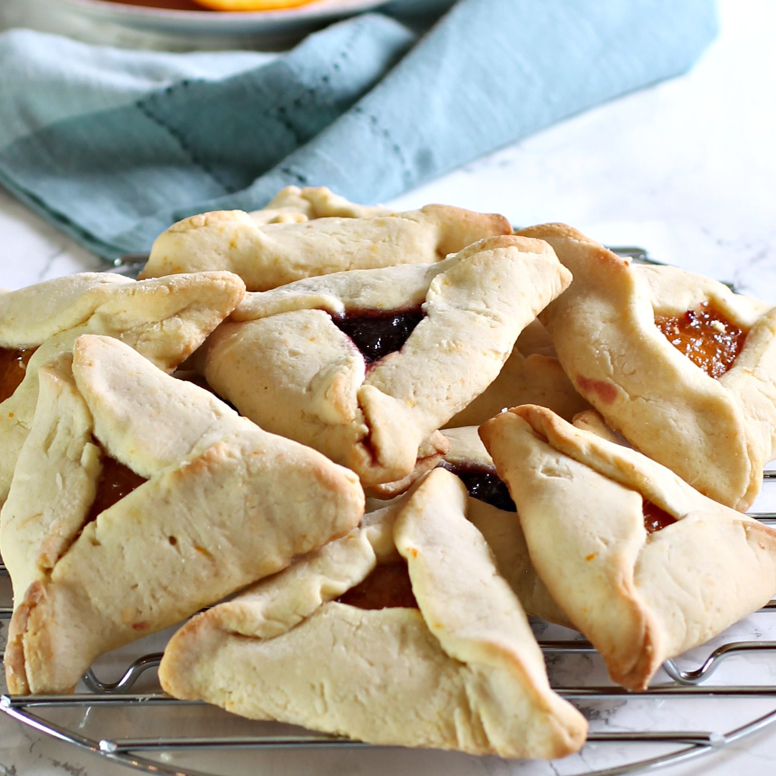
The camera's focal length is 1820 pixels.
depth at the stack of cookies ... 35.8 centimeters.
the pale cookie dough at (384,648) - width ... 6.7 centimeters.
